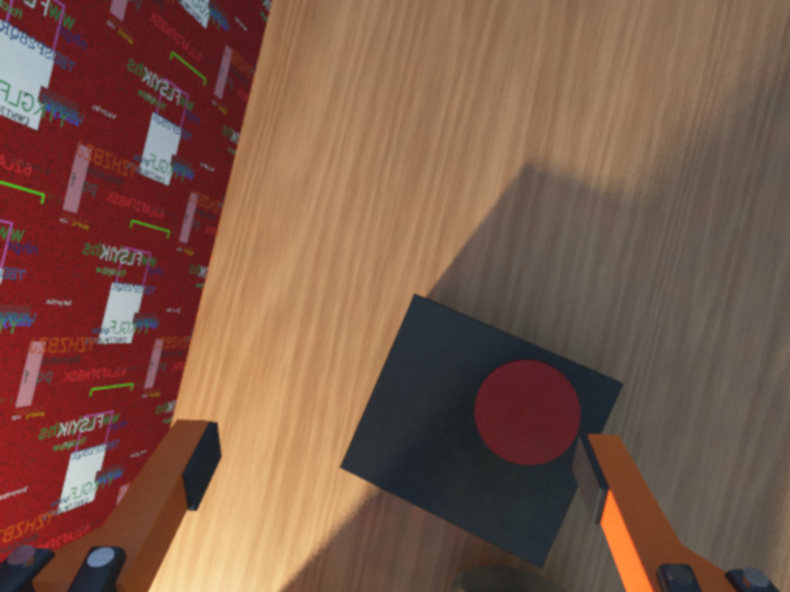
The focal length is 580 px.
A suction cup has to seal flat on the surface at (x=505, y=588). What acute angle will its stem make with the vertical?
90°
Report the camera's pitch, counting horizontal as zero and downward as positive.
77°
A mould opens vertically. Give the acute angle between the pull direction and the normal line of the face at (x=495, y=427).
0°
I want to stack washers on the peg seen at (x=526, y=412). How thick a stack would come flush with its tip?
1.1 centimetres
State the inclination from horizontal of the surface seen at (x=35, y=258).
90°
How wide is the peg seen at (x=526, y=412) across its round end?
4.9 centimetres
